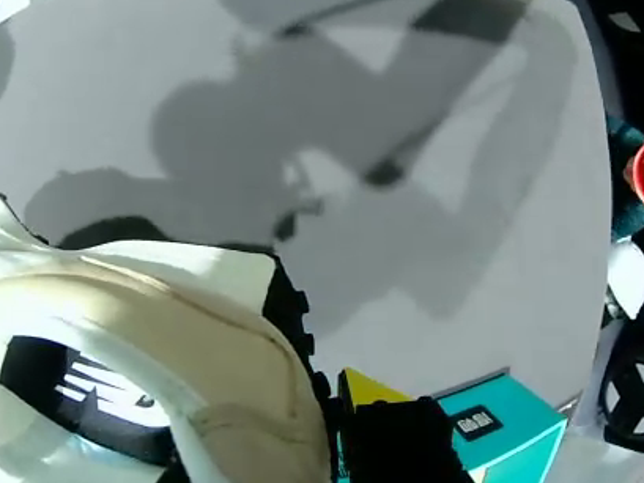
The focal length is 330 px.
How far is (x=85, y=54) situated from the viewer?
26.1cm

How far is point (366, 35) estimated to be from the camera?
317 mm

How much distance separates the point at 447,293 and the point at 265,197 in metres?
0.24

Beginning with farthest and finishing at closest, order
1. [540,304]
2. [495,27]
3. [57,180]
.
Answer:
[540,304] > [495,27] > [57,180]

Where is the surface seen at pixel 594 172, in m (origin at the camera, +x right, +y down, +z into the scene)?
(0.453, -0.118, 0.409)

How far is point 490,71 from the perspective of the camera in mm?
349

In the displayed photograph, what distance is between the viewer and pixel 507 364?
42.2 cm

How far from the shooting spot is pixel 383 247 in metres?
0.36

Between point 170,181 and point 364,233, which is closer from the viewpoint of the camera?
point 170,181

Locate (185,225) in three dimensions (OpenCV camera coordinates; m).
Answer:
(-0.137, -0.016, 0.315)

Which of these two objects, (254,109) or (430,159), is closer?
(254,109)

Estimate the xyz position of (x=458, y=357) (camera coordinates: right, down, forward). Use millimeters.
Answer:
(183, 155, 400)

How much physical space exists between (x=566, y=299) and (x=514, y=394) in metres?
0.19

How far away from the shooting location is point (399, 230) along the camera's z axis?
356mm

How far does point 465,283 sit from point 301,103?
11.16 inches

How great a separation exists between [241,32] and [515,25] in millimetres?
379

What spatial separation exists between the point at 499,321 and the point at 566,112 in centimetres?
33.7

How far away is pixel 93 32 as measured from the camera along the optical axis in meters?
0.26

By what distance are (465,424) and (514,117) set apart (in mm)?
398

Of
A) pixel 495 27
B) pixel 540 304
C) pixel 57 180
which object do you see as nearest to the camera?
pixel 57 180

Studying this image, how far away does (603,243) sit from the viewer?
436 millimetres

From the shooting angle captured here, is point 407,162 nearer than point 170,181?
No

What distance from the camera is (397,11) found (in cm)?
31.7
